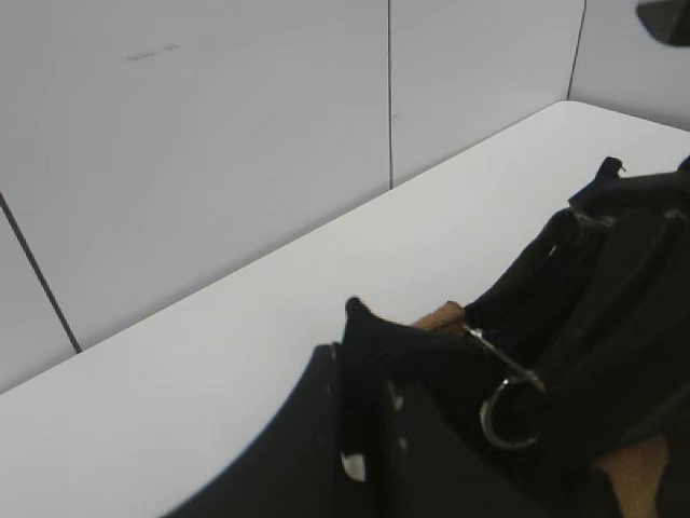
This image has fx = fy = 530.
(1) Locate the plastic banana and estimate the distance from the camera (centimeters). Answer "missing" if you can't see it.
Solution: missing
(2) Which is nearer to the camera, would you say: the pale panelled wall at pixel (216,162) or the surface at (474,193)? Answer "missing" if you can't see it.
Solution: The pale panelled wall at pixel (216,162).
